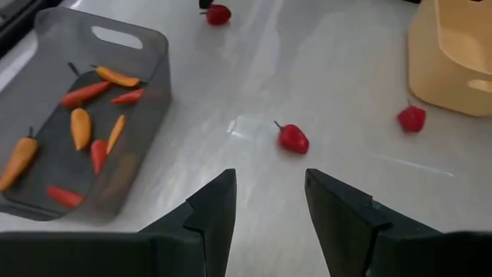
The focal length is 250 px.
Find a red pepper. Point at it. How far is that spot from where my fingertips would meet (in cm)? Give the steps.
Where the fingertips would meet: pixel (271, 184), depth ≈ 11.0 cm
Red pepper: pixel (293, 139), depth ≈ 28.1 cm
Ahead = object depth - fingertip depth = 28.1 - 11.0 = 17.1 cm
Right of the fingertips ≈ 4.1 cm
Down from the fingertips ≈ -2.1 cm
Straight-line distance = √(ahead² + right² + down²) = √(17.1² + 4.1² + (-2.1)²) = 17.7 cm
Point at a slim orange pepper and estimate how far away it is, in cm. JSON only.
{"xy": [24, 151], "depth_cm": 24.6}
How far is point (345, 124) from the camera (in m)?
0.32
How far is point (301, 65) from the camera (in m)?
0.37
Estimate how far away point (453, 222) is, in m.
0.27
